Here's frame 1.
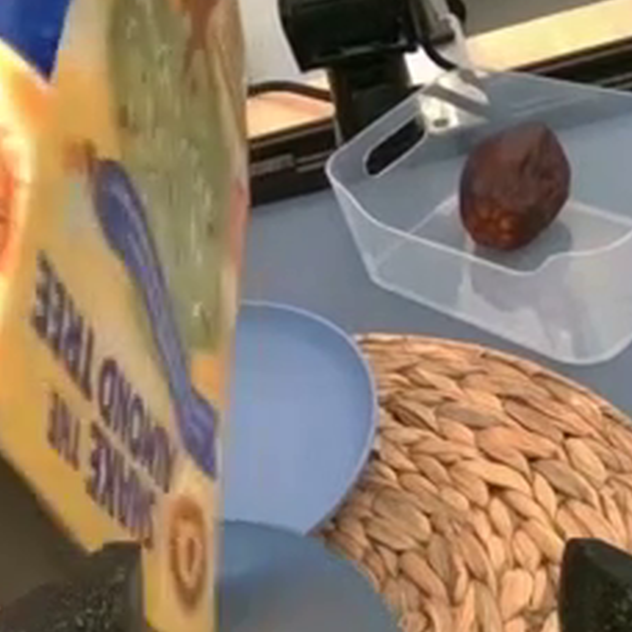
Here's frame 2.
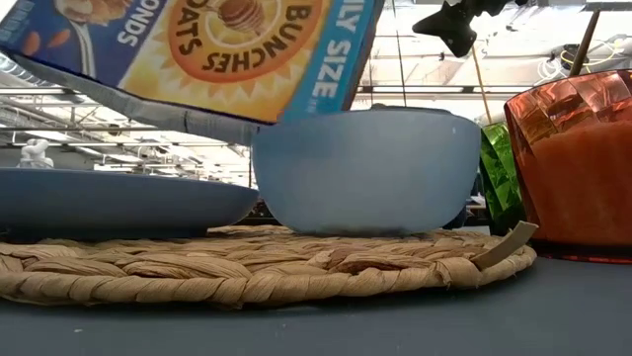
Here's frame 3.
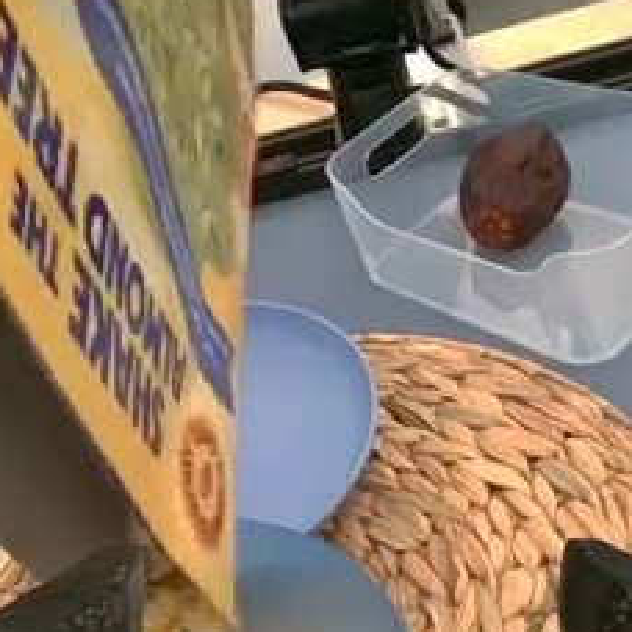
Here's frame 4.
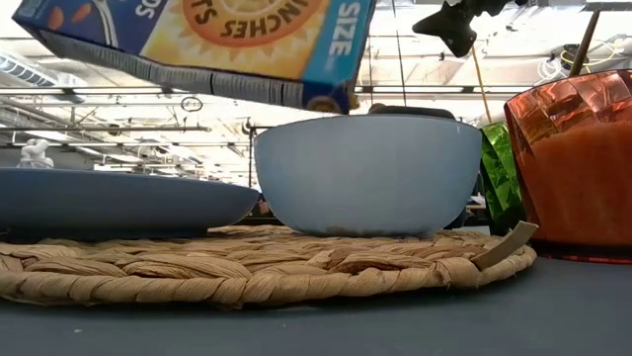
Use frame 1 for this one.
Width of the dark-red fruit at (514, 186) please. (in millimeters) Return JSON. {"value_mm": 68}
